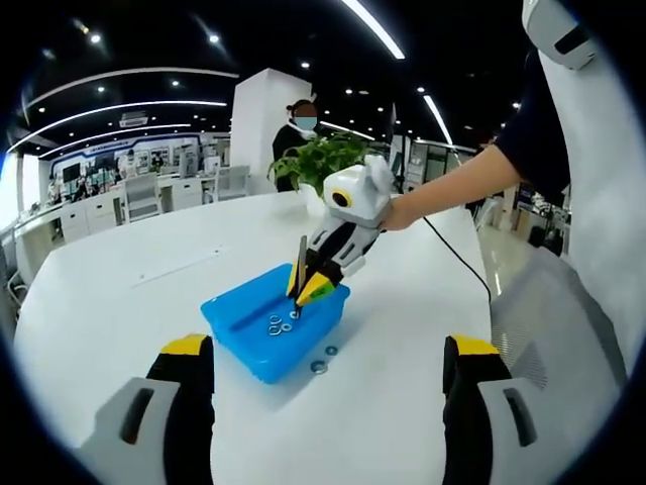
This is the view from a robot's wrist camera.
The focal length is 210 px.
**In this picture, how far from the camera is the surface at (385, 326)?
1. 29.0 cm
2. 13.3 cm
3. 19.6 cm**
1.

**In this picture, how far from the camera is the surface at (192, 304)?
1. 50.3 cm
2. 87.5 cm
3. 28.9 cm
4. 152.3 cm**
3.

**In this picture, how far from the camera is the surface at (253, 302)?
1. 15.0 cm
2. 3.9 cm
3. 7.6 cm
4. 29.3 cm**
4.

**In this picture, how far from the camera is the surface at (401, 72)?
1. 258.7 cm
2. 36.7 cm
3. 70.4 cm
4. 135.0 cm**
1.

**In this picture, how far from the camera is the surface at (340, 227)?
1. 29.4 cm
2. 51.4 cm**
1.

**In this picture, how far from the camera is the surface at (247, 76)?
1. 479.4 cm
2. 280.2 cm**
2.

